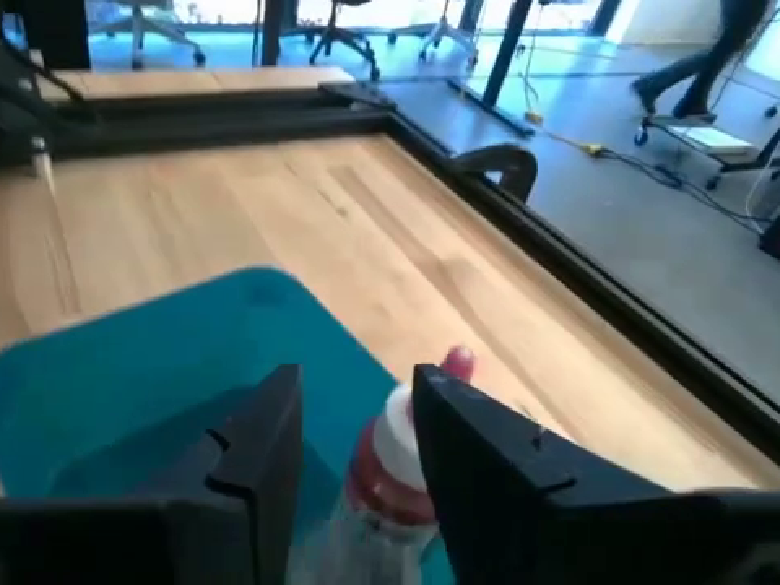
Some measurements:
The food coloring bottle at (394,465) is located four centimetres from the end effector's fingertips.
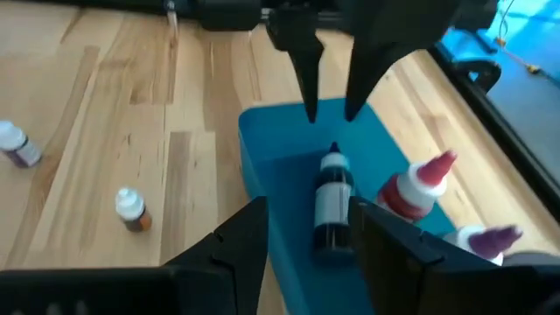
The red-tipped bottle at (418,185) is located eleven centimetres from the end effector's fingertips.
